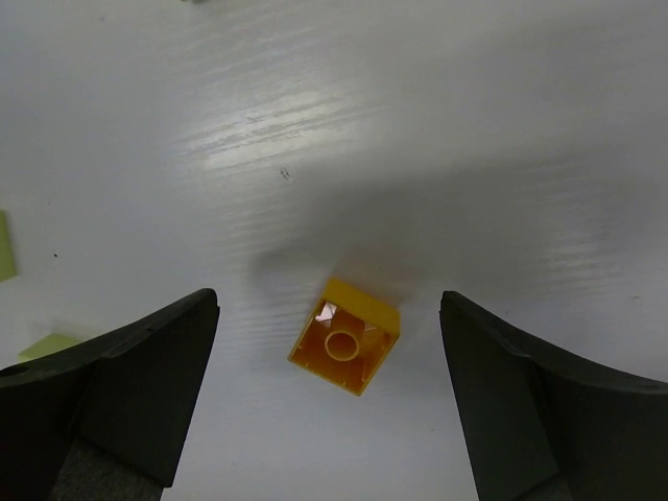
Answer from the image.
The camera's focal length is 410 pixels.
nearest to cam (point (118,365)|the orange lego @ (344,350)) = point (118,365)
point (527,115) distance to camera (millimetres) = 139
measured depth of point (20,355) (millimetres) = 184
